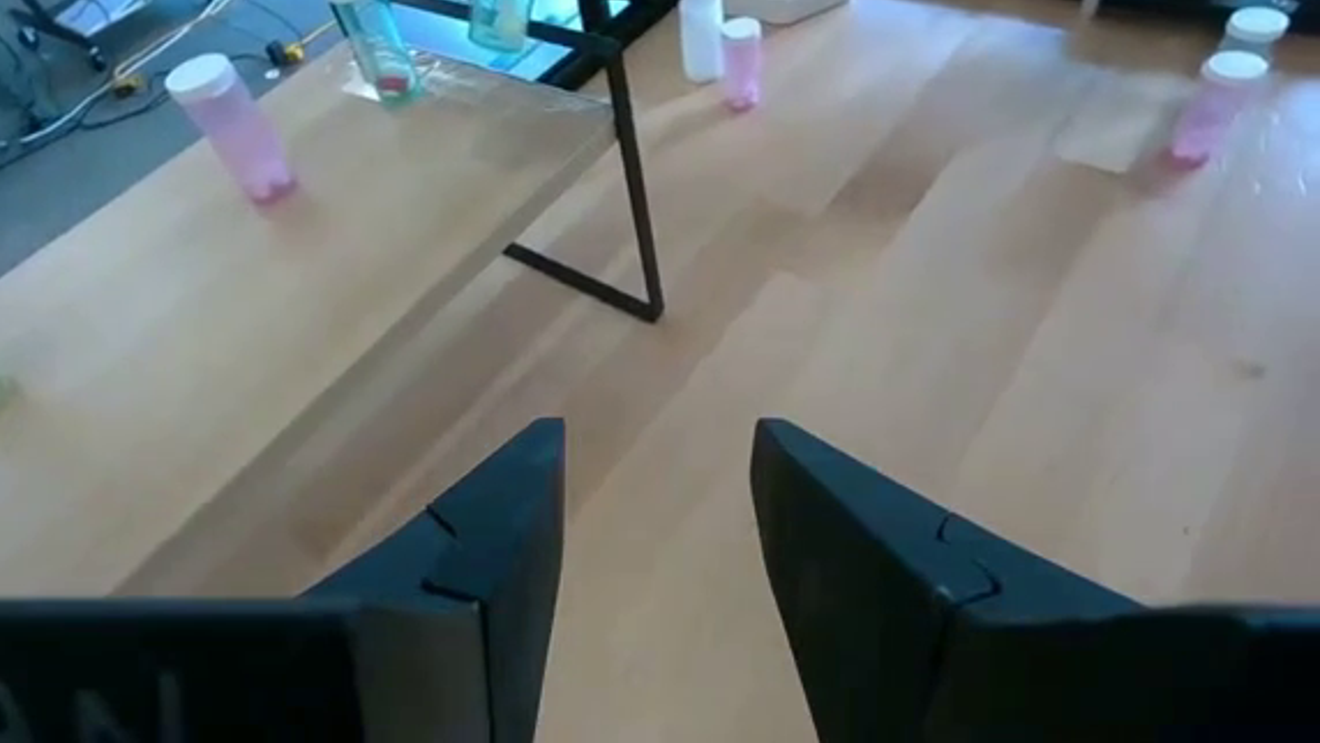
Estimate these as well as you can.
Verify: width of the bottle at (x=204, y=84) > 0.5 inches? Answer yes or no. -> yes
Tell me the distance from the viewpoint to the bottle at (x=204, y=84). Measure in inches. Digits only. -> 12
